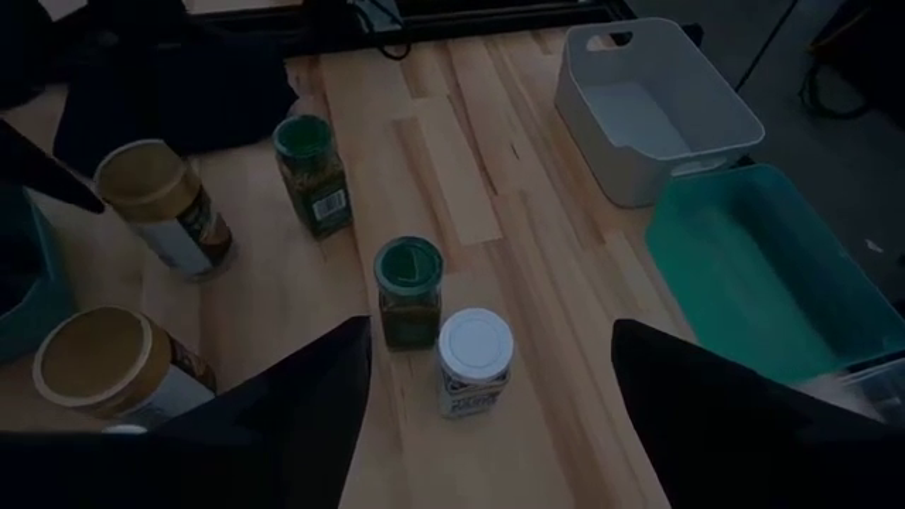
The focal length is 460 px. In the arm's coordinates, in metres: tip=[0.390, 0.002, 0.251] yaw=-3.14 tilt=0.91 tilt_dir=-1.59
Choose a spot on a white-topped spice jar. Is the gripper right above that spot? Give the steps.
White-topped spice jar: pixel (475, 345)
Spot straight below the gripper: (458, 473)
Error right in the image ≈ 0.006 m
Error up in the image ≈ 0.057 m
Image right, in the arm's axes = (cos(yaw), sin(yaw)) = (cos(-3.14), sin(-3.14)) = (-1.000, -0.002)
Image up, in the arm's axes = (-sin(yaw), cos(yaw)) = (0.002, -1.000)
Move = error right · image right + error up · image up = 0.006 · (-1.000, -0.002) + 0.057 · (0.002, -1.000) = (-0.006, -0.057) m
Goal = tip + move = (0.390, 0.002) + (-0.006, -0.057) = (0.384, -0.055) m
Length of the move = √((-0.006)² + (-0.057)²) = 0.057 m
Lined up (within 0.02 m)? 0.057 ≥ 0.02, so no
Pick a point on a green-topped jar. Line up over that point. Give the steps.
Green-topped jar: pixel (410, 260)
Spot straight below the gripper: (458, 473)
Error right in the image ≈ -0.035 m
Error up in the image ≈ 0.113 m
Image right, in the arm's axes = (cos(yaw), sin(yaw)) = (cos(-3.14), sin(-3.14)) = (-1.000, -0.002)
Image up, in the arm's axes = (-sin(yaw), cos(yaw)) = (0.002, -1.000)
Move = error right · image right + error up · image up = -0.035 · (-1.000, -0.002) + 0.113 · (0.002, -1.000) = (0.035, -0.113) m
Goal = tip + move = (0.390, 0.002) + (0.035, -0.113) = (0.425, -0.111) m
Length of the move = √(0.035² + (-0.113)²) = 0.118 m
Lined up already (within 0.02 m)? 0.118 ≥ 0.02, so no
